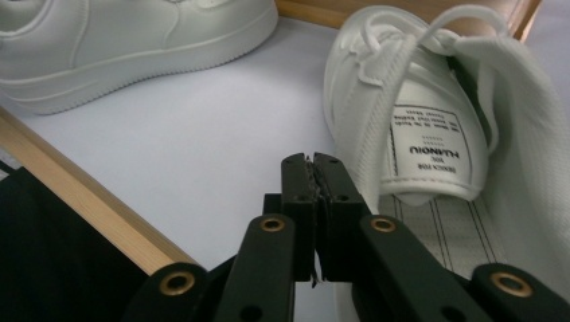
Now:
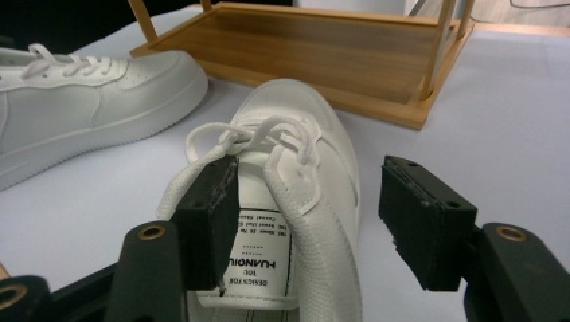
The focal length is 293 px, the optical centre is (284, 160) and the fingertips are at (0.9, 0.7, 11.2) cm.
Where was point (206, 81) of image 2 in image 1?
[276, 13]
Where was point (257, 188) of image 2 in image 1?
[418, 90]
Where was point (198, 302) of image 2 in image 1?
[383, 188]
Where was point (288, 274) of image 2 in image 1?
[470, 165]
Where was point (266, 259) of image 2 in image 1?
[450, 149]
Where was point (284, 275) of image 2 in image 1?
[467, 166]
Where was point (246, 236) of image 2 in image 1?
[422, 129]
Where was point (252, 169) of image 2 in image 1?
[411, 76]
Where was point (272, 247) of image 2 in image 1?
[450, 140]
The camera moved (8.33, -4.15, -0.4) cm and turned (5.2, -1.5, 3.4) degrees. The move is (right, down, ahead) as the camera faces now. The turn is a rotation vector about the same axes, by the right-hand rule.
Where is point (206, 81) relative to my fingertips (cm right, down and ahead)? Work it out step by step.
In image 1: (276, 13)
Lens distortion: small
Corrected for the turn = (276, 13) rotated by (-5.2, 1.5, -3.4) degrees = (276, 45)
Parallax in x = 276 − 206 = 70 px
Pixels from centre = 276 − 284 = -8 px
Depth = (focal length × move right − pixels from centre × move ahead) ÷ parallax = (293 × 8.33 − (-8) × (-0.4)) ÷ 70 = (2440.69 − 3.2) ÷ 70 = 2437.49 ÷ 70 = 34.8 cm
Right of the camera = (x − centre x) × depth ÷ focal length = (206 − 284) × 34.8 ÷ 293 = -9.3 cm
Down from the camera = (y − centre y) × depth ÷ focal length = (81 − 160) × 34.8 ÷ 293 = -9.4 cm
From the fingertips = (right, down, depth) − fingertips = (-9.3, -9.4, 34.8) − (0.9, 0.7, 11.2) = (-10.2, -10.1, 23.6) cm
Is that point where the fingertips would close? no
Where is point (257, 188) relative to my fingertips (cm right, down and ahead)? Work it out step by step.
In image 1: (418, 90)
Lens distortion: small
Corrected for the turn = (418, 90) rotated by (-5.2, 1.5, -3.4) degrees = (421, 109)
Parallax in x = 421 − 257 = 164 px
Pixels from centre = 421 − 284 = 137 px
Depth = (focal length × move right − pixels from centre × move ahead) ÷ parallax = (293 × 8.33 − 137 × (-0.4)) ÷ 164 = (2440.69 − (-54.8)) ÷ 164 = 2495.49 ÷ 164 = 15.2 cm
Right of the camera = (x − centre x) × depth ÷ focal length = (257 − 284) × 15.2 ÷ 293 = -1.4 cm
Down from the camera = (y − centre y) × depth ÷ focal length = (188 − 160) × 15.2 ÷ 293 = 1.5 cm
From the fingertips = (right, down, depth) − fingertips = (-1.4, 1.5, 15.2) − (0.9, 0.7, 11.2) = (-2.3, 0.8, 4.0) cm
Is that point where the fingertips would close? no
